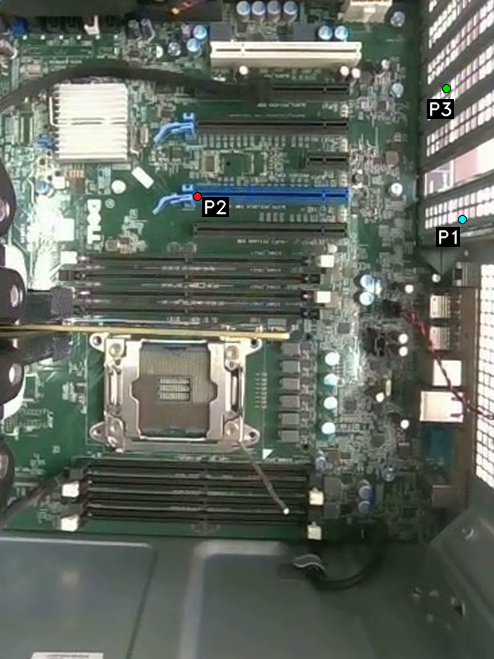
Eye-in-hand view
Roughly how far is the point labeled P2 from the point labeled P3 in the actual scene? 0.145m
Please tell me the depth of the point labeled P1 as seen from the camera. 0.256m
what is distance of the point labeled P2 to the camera 0.306m
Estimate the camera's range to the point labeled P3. 0.272m
